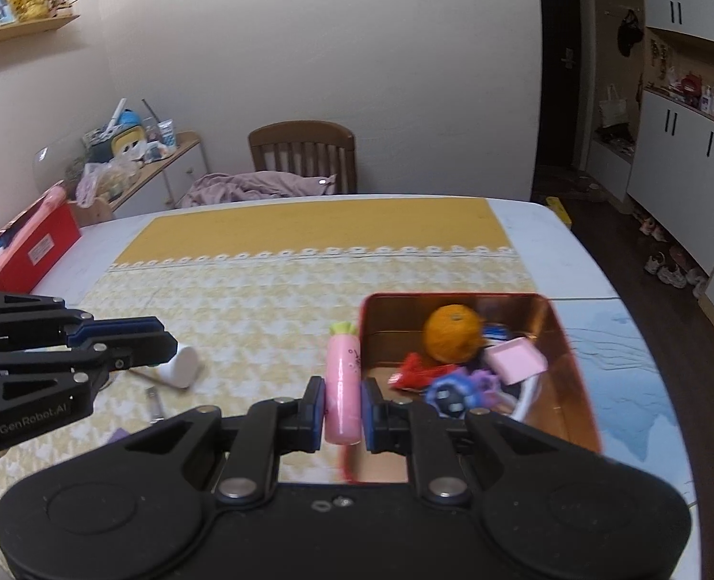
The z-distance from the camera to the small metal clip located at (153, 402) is 31.5 cm.
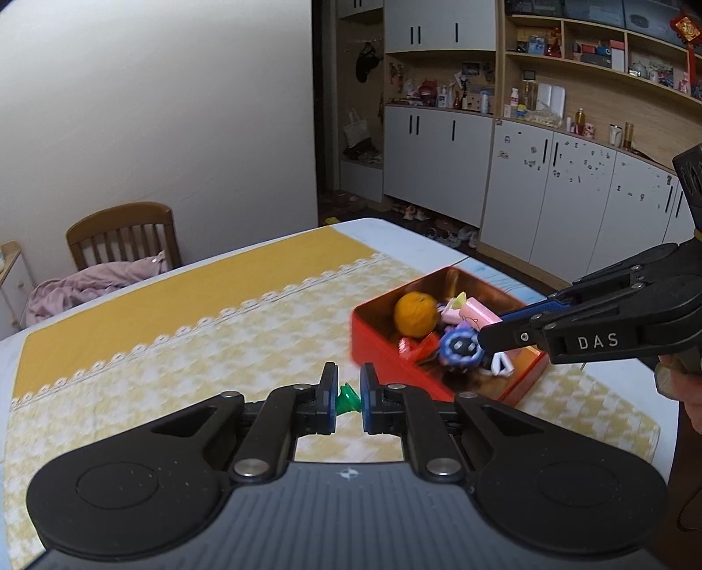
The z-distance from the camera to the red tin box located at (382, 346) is 31.4 cm.
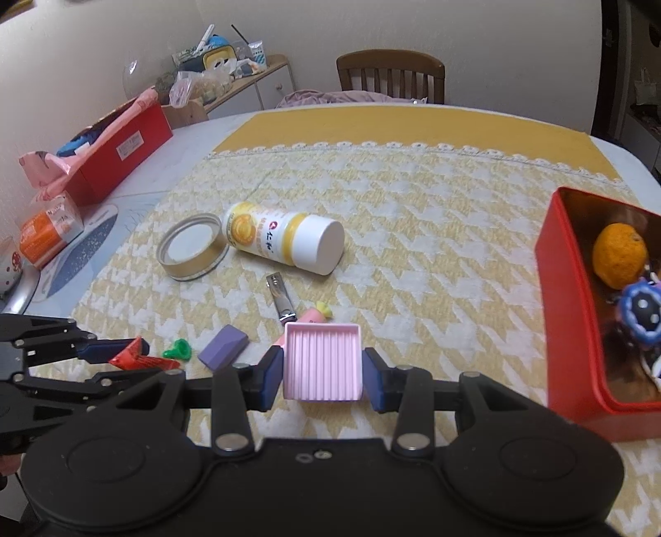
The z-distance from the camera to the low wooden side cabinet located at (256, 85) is 86.0 cm.
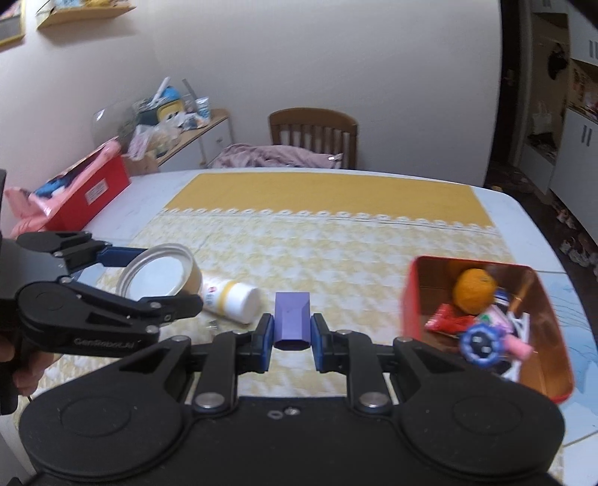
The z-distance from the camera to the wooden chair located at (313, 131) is 115.3 cm.
